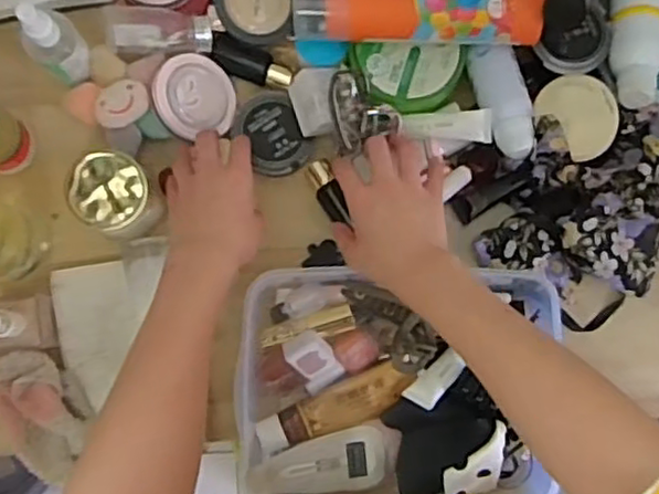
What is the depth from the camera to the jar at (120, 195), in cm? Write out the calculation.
Edge pixels: (67, 201), (162, 202)
Physical span parallel to the image plane ≈ 8.0 cm
Apparent span = √((162 - 67)² + (202 - 201)²) = 95 px
Focal length ≈ 720 px
Distance from the camera = focal length · physical span / apparent span = 720 · 8.0 / 95 = 60.6 cm
